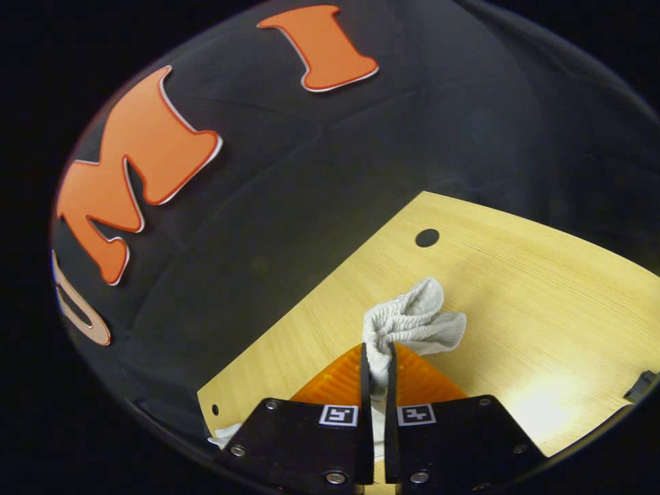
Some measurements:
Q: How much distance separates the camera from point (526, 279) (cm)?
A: 22.6
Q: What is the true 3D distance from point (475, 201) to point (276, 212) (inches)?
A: 21.2
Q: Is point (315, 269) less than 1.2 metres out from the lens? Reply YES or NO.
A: YES
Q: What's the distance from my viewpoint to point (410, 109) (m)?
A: 0.434
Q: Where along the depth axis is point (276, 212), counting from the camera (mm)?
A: 437
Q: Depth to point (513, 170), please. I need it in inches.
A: 16.5
